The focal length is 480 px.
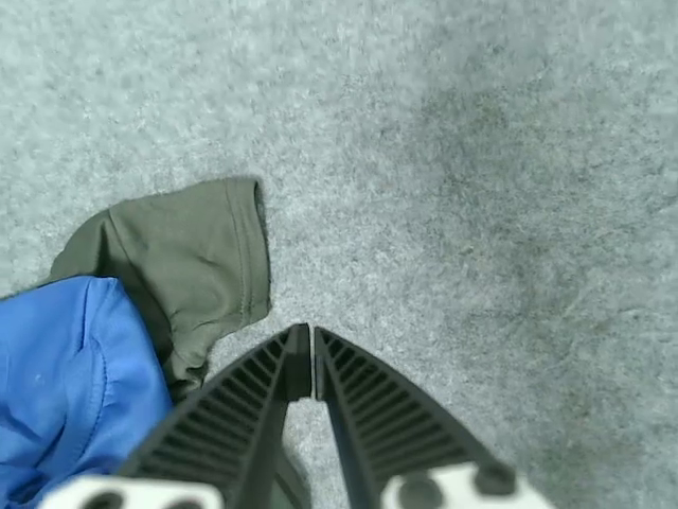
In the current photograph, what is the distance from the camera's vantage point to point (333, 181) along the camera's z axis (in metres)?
0.272

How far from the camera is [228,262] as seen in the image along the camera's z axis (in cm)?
27.9

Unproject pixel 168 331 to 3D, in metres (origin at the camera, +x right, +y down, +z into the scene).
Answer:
(-0.093, 0.047, 0.280)

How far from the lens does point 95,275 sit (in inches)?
11.11

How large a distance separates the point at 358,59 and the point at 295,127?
0.165 feet

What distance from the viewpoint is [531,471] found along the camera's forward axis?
27.5 cm

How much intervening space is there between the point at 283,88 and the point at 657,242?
217 mm

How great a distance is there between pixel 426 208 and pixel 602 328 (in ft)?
0.375

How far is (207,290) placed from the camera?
0.279 metres

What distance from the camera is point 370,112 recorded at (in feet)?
0.874

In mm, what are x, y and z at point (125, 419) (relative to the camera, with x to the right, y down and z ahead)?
(-106, 88, 252)

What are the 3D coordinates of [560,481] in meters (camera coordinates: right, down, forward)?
(0.131, 0.131, 0.275)

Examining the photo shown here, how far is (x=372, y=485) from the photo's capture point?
0.080 m

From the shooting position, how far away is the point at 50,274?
29.1 centimetres

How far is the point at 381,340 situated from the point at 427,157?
106 millimetres

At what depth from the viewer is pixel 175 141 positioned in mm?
288

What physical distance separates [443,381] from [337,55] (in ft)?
0.627

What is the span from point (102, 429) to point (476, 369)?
0.668 ft
